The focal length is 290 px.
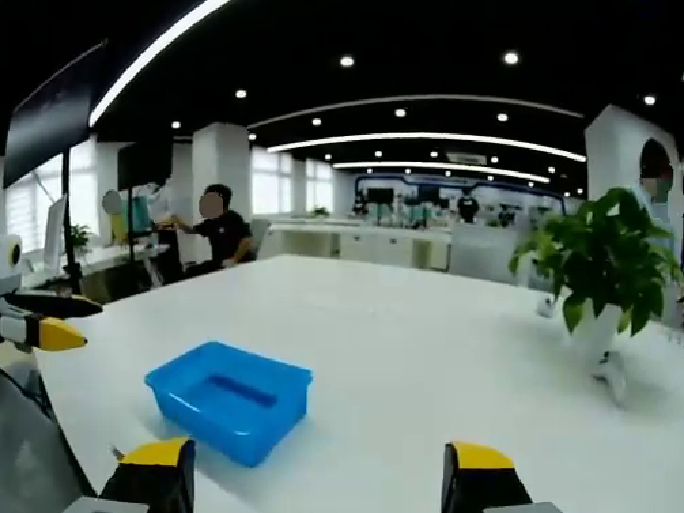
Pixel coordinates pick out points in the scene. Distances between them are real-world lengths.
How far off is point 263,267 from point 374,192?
4.819m

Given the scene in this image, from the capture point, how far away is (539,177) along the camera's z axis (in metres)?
4.459

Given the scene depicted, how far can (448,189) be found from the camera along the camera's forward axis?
214.01 inches

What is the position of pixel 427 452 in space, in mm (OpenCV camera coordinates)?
(93, 193, 233)

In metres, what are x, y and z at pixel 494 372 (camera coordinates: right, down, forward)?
(0.250, 0.173, 0.387)

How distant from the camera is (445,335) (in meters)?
0.527

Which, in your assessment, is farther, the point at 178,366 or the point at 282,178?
the point at 282,178

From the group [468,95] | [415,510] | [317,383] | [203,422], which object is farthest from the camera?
[468,95]

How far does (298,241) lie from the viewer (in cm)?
389.7

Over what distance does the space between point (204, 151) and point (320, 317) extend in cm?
417.9

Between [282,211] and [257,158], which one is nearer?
[257,158]

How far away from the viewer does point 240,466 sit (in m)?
0.203

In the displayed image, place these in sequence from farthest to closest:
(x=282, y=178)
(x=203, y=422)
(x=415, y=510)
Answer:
1. (x=282, y=178)
2. (x=203, y=422)
3. (x=415, y=510)

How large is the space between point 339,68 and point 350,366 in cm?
349.3

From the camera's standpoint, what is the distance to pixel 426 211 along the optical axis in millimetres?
5448

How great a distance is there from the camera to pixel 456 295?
0.803 metres

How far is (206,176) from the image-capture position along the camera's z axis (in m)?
3.835

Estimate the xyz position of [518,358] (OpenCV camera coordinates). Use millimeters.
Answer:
(328, 168, 428)

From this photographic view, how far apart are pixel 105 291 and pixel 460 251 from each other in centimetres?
306.4

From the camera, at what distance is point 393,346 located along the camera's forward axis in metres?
0.478

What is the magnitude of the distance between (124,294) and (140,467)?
113.34 inches

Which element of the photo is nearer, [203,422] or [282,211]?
[203,422]

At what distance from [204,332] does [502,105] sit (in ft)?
14.937
